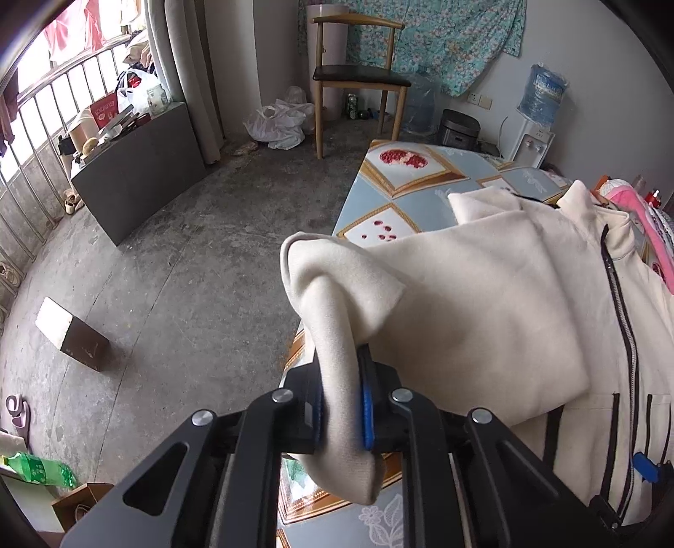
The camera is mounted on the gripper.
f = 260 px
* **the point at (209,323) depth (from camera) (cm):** 65
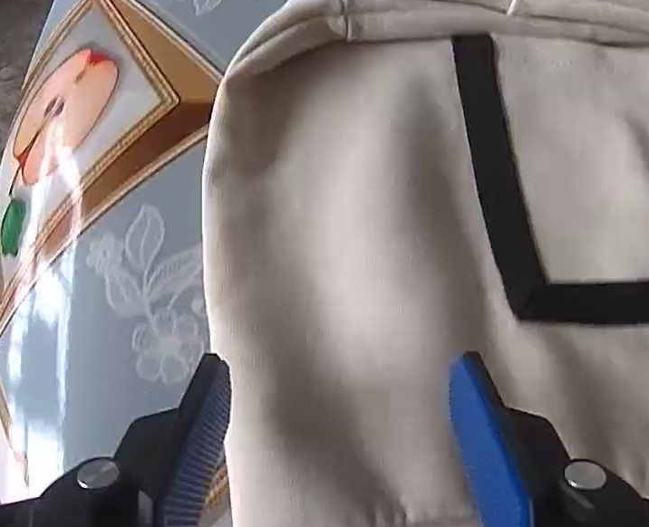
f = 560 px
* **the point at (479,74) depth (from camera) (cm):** 19
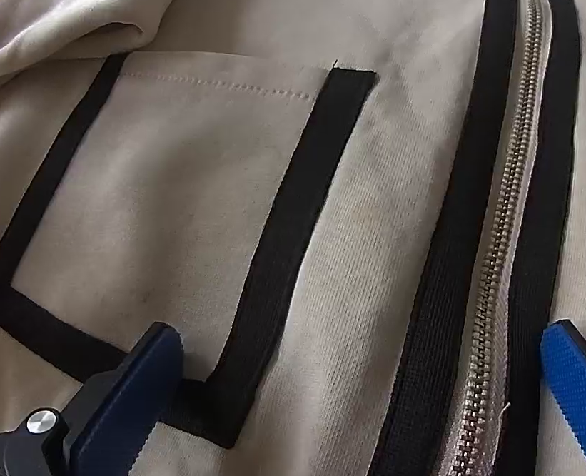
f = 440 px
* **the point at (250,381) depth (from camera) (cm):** 10
